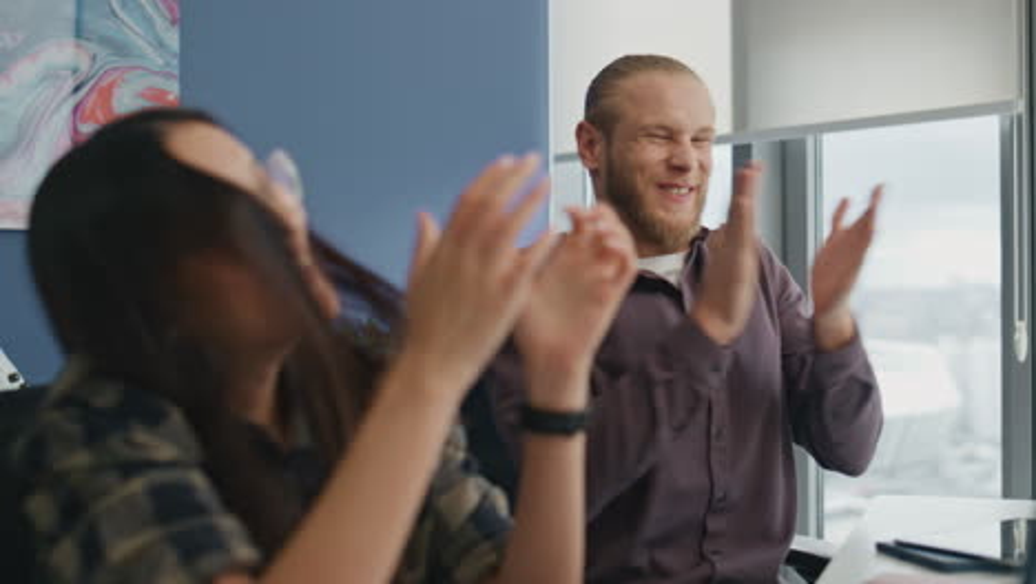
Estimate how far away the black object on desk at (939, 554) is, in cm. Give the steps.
Endpoints: (875, 547), (1018, 573)
Actual size: about 18.1 cm
Apparent size = sqrt((1018 - 875)^2 + (573 - 547)^2) = 145 px
Focal length: about 1010 px
Distance from the camera = focal length * actual size / apparent size = 1010 * 18.1 / 145 = 126.1 cm
